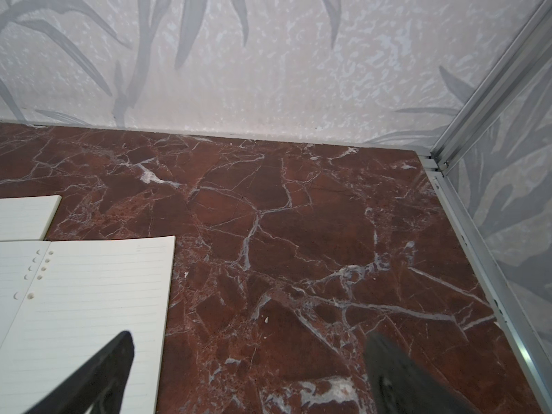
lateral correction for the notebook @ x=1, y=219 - Left
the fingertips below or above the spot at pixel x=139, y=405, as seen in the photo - Above
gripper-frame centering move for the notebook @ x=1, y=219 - 33cm left, then 6cm down
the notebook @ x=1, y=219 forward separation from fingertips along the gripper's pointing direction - 20cm
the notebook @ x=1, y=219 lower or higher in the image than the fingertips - Higher
